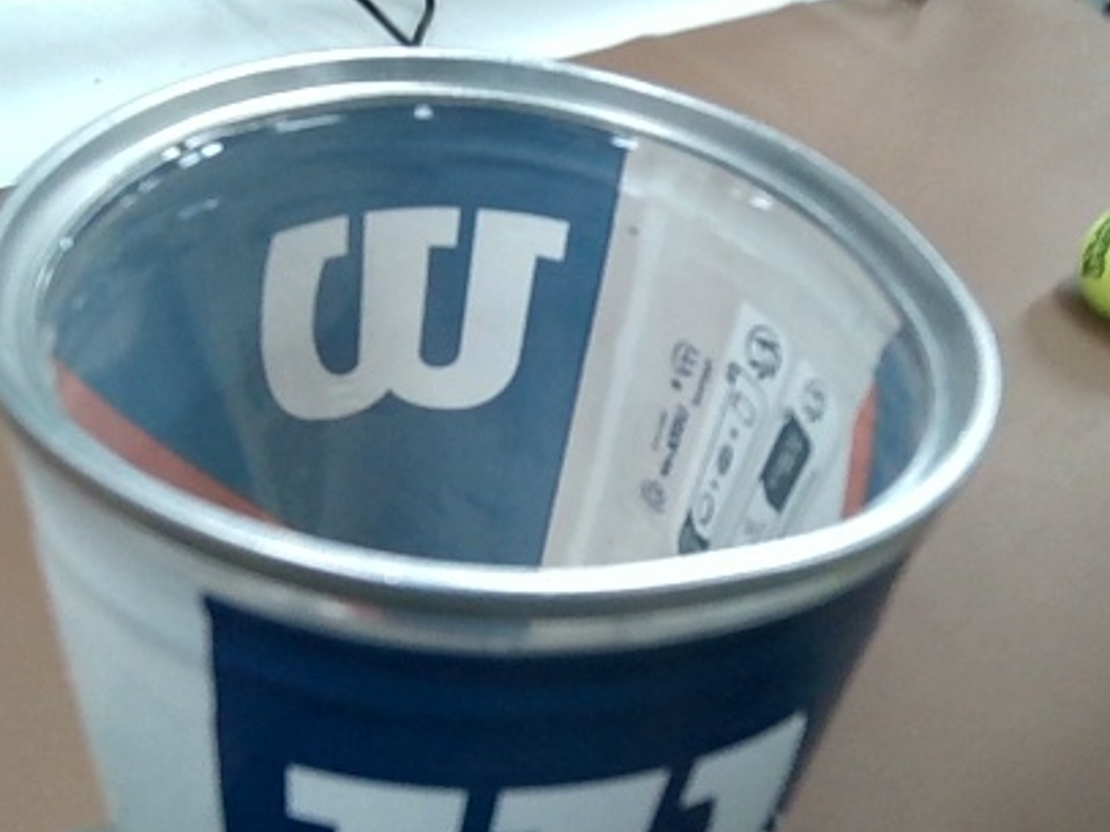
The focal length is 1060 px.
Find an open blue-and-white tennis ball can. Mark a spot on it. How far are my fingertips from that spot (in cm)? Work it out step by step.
Where the fingertips would meet: at (446, 820), depth ~ 16.4 cm
Open blue-and-white tennis ball can: at (481, 574), depth ~ 6.1 cm
Ahead = object depth - fingertip depth = 6.1 - 16.4 = -10.3 cm
Right of the fingertips ~ 0.9 cm
Down from the fingertips ~ -5.3 cm
Distance = sqrt(ahead**2 + right**2 + down**2) = sqrt((-10.3)**2 + 0.9**2 + (-5.3)**2) = 11.6 cm
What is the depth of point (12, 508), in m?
0.34
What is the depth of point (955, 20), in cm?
98.5
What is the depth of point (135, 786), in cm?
7.9
